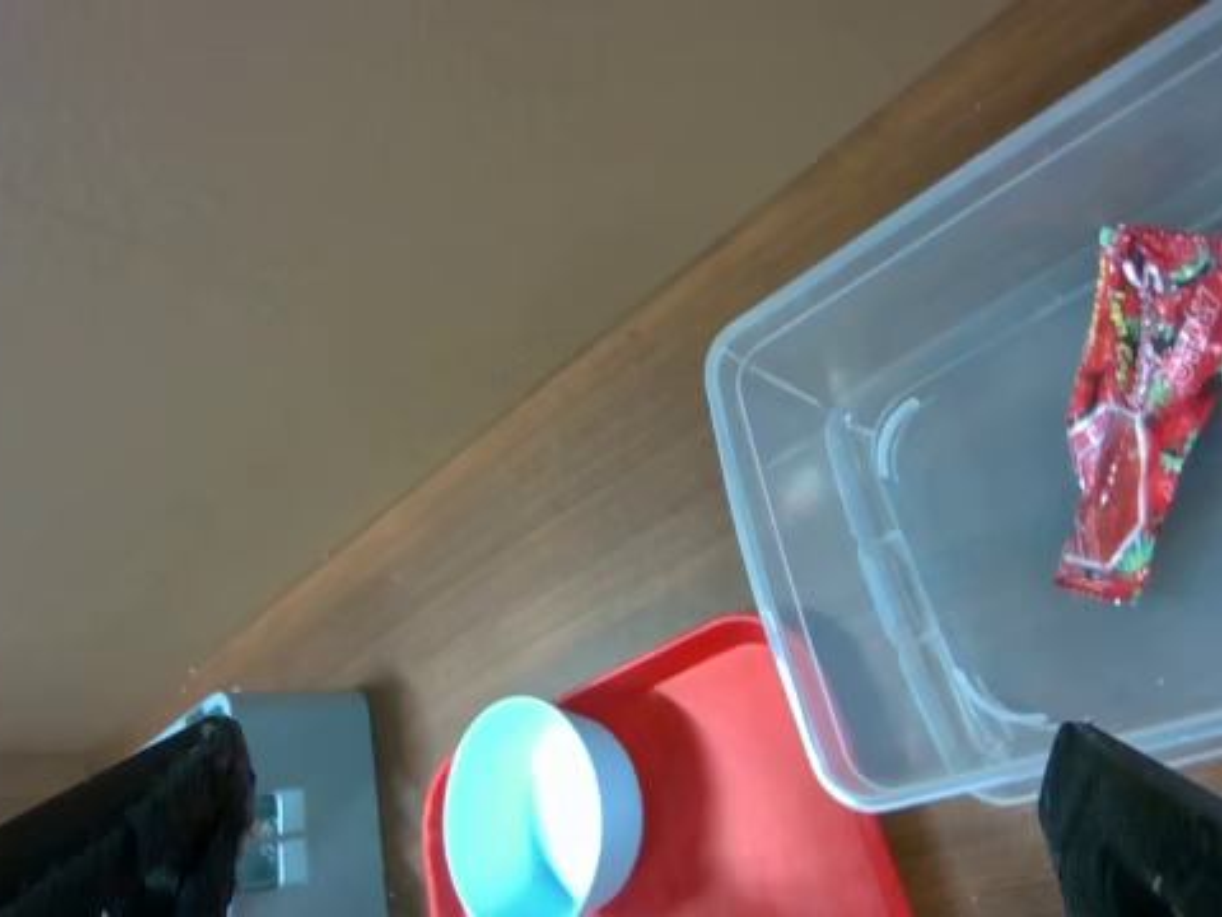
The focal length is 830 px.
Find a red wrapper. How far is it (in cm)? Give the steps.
Position in the image: (1172, 278)
Edges: (1120, 599), (1191, 234)
Span in pixels = sqrt((1191 - 1120)**2 + (599 - 234)**2) = 372 px
Real span ~ 13.4 cm
Distance from the camera = focal length * real span / span in pixels = 830 * 13.4 / 372 = 29.9 cm
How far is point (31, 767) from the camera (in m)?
0.906
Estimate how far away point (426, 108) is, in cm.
36.5
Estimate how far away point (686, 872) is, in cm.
40.0
